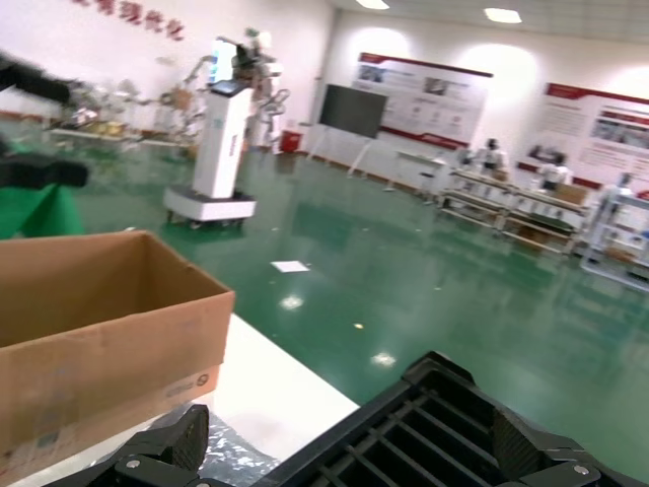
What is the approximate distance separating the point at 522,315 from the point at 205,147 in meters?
2.968

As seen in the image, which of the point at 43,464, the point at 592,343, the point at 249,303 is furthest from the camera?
the point at 592,343

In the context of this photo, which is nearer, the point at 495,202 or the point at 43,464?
the point at 43,464

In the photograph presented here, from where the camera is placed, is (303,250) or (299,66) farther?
(299,66)

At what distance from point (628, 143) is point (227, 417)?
21.817ft

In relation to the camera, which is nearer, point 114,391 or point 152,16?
point 114,391

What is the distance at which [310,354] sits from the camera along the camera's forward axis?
204.0 centimetres

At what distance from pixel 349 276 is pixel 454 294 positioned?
939 millimetres

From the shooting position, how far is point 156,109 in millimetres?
5374

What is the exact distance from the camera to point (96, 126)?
15.926 ft

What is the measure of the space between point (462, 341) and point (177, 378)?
2.366 m

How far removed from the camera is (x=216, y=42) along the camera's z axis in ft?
20.036

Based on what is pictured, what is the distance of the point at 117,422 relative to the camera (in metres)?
0.469

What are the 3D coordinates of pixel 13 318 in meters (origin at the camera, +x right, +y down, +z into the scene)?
(-0.444, 0.102, 0.557)

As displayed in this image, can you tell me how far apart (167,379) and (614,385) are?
9.878 feet

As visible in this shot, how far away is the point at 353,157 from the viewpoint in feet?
24.506

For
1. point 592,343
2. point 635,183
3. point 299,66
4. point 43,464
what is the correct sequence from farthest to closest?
point 299,66 → point 635,183 → point 592,343 → point 43,464

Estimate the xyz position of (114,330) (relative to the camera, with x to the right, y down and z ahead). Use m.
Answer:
(-0.224, 0.089, 0.416)

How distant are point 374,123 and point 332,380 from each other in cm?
588.0

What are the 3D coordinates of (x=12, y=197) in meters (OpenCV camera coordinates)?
(-0.968, -0.150, 1.211)

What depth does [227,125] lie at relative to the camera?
3.094 meters

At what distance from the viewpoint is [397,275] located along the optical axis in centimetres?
345.4

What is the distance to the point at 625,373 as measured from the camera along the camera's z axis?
2766 mm
